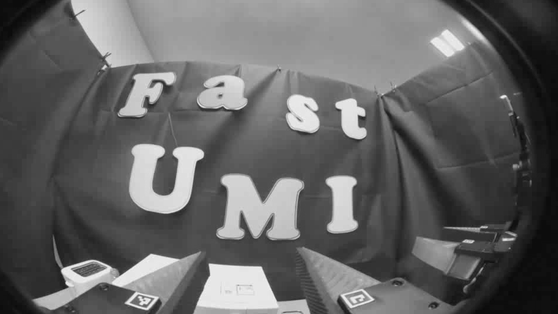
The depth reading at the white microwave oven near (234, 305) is 30.9 centimeters.
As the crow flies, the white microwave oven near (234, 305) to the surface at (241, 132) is 77.3 centimeters.
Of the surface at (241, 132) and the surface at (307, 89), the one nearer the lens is the surface at (241, 132).
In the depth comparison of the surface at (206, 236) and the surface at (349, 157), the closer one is the surface at (206, 236).
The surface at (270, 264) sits 69.7 centimeters from the camera.
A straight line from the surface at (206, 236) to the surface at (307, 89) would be 102.4 centimeters long.
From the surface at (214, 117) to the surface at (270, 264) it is 81.7 centimeters.
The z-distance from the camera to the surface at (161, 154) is 71.9 centimeters.
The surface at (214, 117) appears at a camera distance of 85.1 centimeters.
